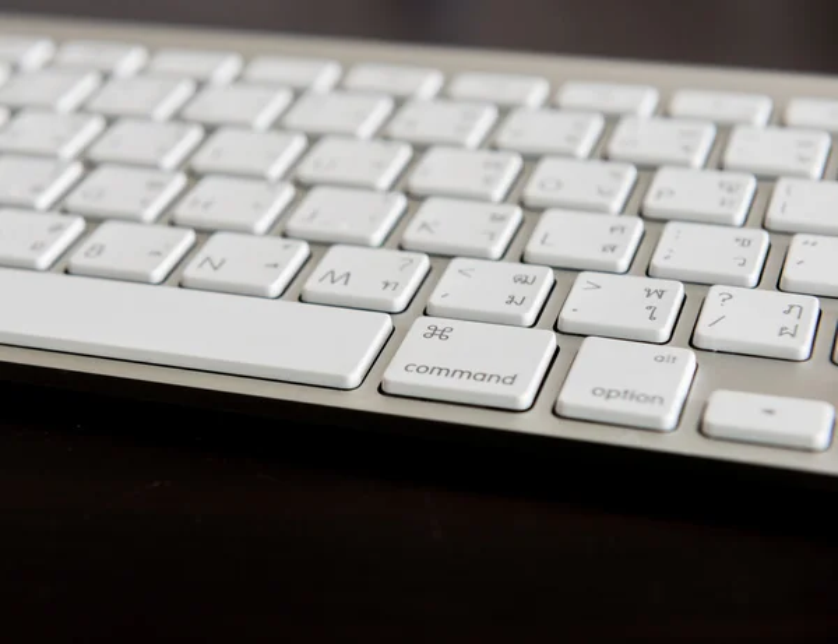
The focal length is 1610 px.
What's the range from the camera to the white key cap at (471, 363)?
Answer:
19.2 cm
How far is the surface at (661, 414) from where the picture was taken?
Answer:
18.2 cm
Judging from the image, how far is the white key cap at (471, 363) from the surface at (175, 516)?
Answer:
3.9 cm
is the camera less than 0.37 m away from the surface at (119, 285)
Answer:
yes
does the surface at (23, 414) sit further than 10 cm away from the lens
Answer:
yes
